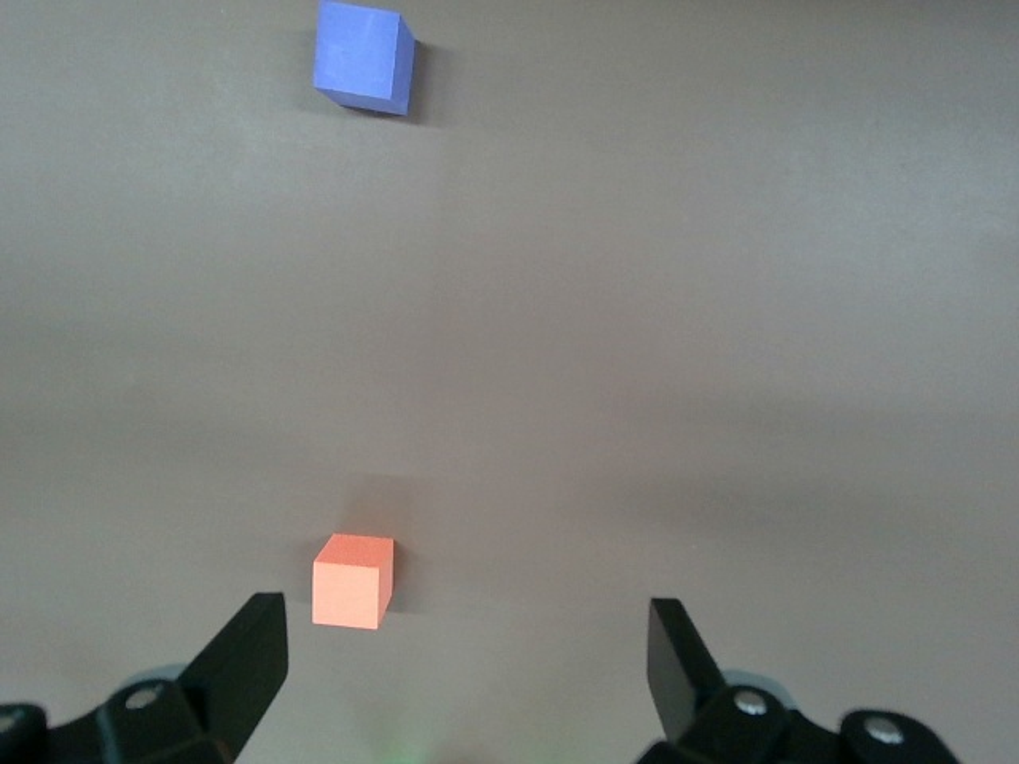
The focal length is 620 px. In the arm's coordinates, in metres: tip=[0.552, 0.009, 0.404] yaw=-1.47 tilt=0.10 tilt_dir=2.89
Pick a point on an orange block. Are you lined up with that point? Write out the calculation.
Orange block: pixel (352, 573)
Going straight down, the gripper lands at: (511, 359)
Gap right in the picture ~ -0.143 m
Gap up in the picture ~ -0.184 m
Picture right, in the arm's axes = (cos(yaw), sin(yaw)) = (cos(-1.47), sin(-1.47)) = (0.101, -0.995)
Picture up, in the arm's axes = (-sin(yaw), cos(yaw)) = (0.995, 0.101)
Move = gap right * picture right + gap up * picture up = -0.143 * (0.101, -0.995) + (-0.184) * (0.995, 0.101) = (-0.198, 0.124) m
Target = tip + move = (0.552, 0.009) + (-0.198, 0.124) = (0.354, 0.133) m
Length of the move = sqrt((-0.198)**2 + 0.124**2) = 0.234 m
Lined up (within 0.02 m)? 0.234 >= 0.02, so no
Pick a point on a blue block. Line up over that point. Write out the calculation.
Blue block: pixel (366, 43)
Going straight down, the gripper lands at: (511, 359)
Gap right in the picture ~ -0.101 m
Gap up in the picture ~ 0.245 m
Picture right, in the arm's axes = (cos(yaw), sin(yaw)) = (cos(-1.47), sin(-1.47)) = (0.101, -0.995)
Picture up, in the arm's axes = (-sin(yaw), cos(yaw)) = (0.995, 0.101)
Move = gap right * picture right + gap up * picture up = -0.101 * (0.101, -0.995) + 0.245 * (0.995, 0.101) = (0.234, 0.125) m
Target = tip + move = (0.552, 0.009) + (0.234, 0.125) = (0.786, 0.134) m
Length of the move = sqrt(0.234**2 + 0.125**2) = 0.265 m
Lined up before moving (within 0.02 m)? 0.265 >= 0.02, so no
